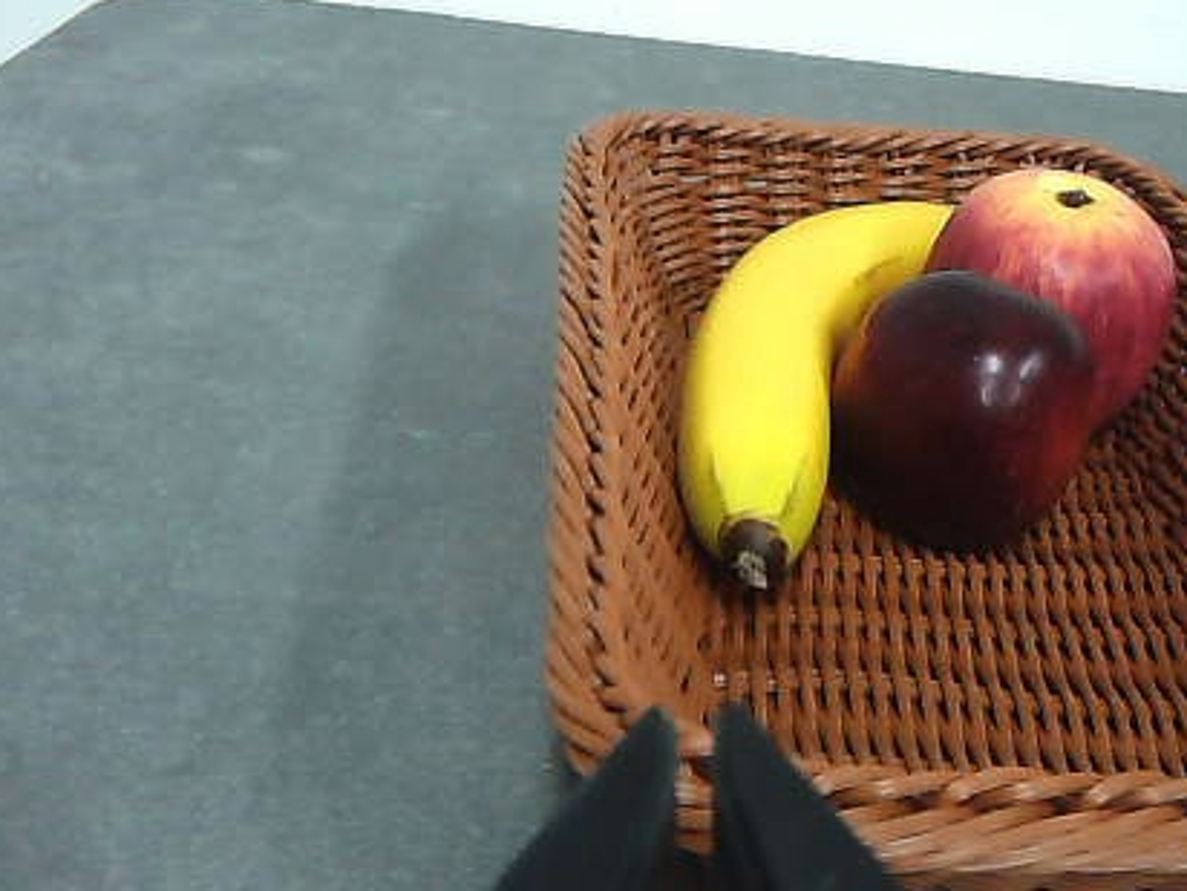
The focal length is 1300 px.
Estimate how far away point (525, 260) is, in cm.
46.7
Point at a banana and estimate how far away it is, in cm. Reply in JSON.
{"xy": [779, 376], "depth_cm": 31.5}
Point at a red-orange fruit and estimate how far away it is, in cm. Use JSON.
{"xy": [1067, 255], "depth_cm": 33.9}
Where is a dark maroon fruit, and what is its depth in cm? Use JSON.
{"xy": [963, 399], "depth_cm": 30.2}
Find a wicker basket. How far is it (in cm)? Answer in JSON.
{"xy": [1107, 820], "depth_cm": 19.7}
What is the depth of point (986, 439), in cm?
30.3
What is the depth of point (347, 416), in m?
0.37
